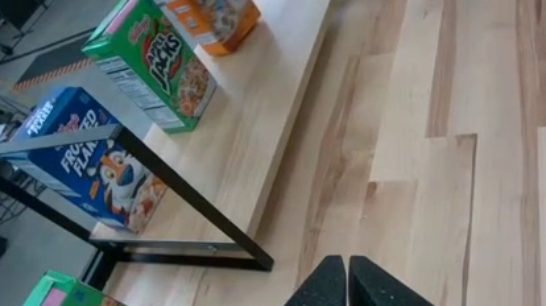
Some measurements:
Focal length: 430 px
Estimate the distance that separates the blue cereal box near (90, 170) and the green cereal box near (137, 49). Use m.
0.126 metres
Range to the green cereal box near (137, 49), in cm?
39.5 centimetres
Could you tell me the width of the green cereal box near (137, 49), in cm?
8.2 centimetres
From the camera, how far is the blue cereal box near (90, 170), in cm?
35.0 centimetres
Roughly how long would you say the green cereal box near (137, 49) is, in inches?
4.9 inches
